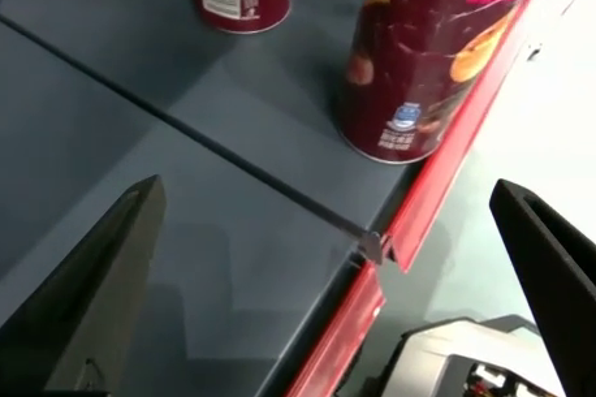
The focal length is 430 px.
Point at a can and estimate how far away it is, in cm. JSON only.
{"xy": [436, 13], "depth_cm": 16.5}
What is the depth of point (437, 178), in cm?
26.1
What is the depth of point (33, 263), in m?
0.214
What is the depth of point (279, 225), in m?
0.228
